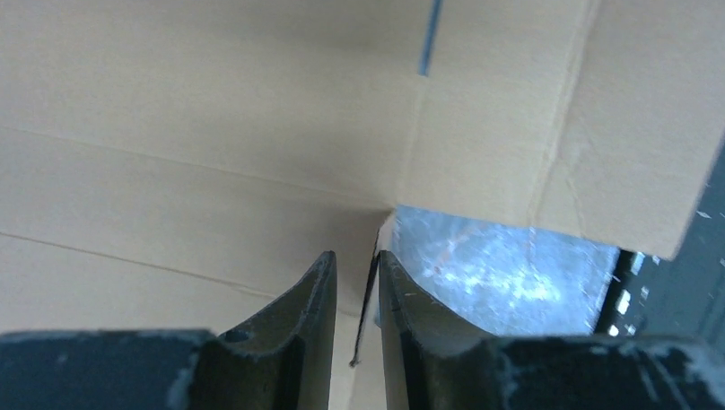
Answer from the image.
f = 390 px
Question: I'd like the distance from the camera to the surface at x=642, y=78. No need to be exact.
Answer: 17 cm

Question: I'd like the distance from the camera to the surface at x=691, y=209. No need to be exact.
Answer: 18 cm

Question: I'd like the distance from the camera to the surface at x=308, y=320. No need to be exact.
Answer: 8 cm

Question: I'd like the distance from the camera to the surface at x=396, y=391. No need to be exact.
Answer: 9 cm

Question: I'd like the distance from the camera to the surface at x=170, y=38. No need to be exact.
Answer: 18 cm

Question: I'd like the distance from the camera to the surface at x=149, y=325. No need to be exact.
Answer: 21 cm

